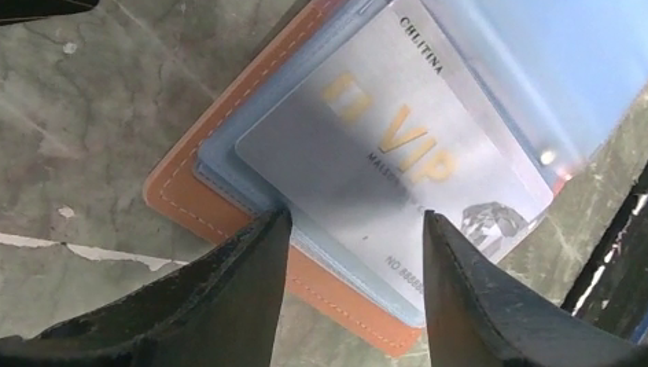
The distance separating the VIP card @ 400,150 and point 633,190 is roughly 5.3 inches.
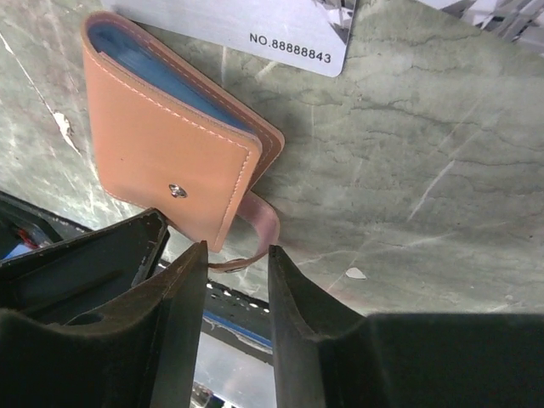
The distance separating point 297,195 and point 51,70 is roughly 5.1 inches.
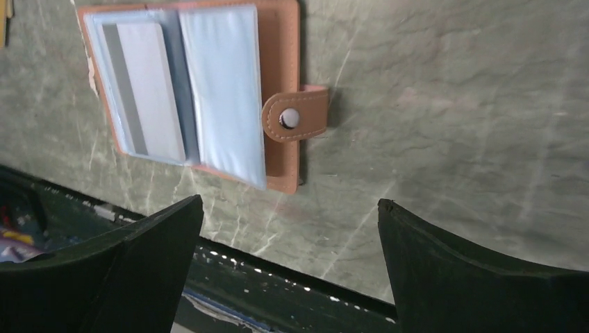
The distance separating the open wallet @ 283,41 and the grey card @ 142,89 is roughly 4.1 inches.
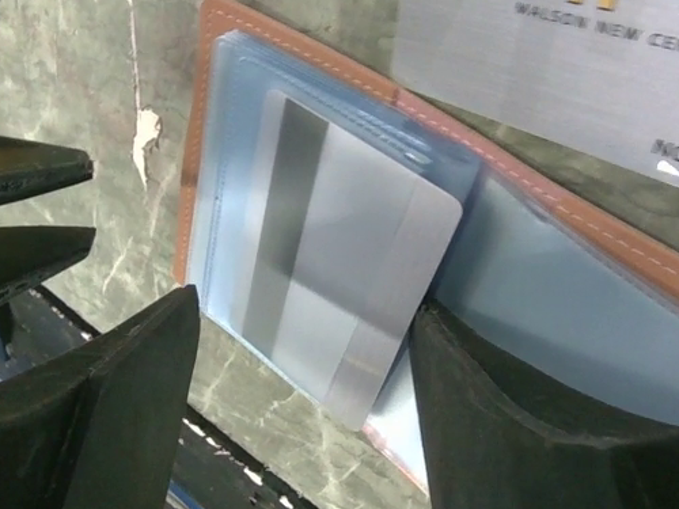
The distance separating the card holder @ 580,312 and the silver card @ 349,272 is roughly 2.2 inches.
